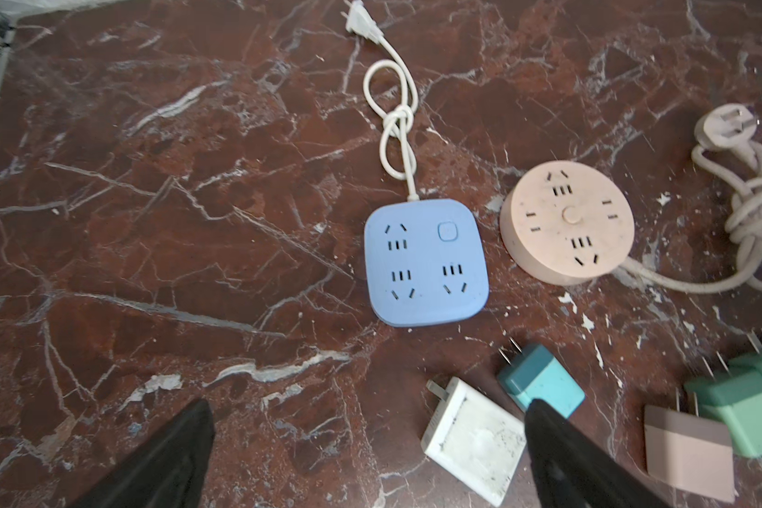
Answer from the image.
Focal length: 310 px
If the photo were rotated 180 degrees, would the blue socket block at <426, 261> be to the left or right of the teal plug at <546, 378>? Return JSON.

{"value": "right"}

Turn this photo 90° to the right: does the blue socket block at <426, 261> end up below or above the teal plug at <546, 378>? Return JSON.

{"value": "above"}

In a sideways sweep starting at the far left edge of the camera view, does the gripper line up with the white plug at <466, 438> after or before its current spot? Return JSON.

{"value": "after"}

